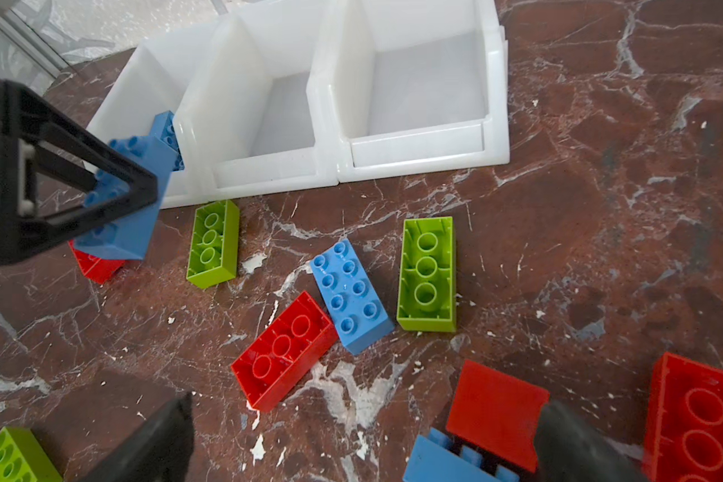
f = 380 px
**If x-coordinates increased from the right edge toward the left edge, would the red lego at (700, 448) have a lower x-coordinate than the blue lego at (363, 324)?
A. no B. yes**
B. yes

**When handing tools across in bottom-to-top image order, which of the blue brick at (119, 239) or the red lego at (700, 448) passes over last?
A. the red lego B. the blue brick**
B. the blue brick

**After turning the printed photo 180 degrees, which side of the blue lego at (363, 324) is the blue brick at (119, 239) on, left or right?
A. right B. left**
A. right

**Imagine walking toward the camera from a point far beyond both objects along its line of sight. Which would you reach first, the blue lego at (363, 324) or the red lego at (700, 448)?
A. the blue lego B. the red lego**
A. the blue lego

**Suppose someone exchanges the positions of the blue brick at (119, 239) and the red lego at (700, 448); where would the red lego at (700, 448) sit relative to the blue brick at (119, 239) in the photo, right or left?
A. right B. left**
B. left

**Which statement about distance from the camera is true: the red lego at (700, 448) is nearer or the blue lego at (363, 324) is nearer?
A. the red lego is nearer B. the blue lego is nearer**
A. the red lego is nearer

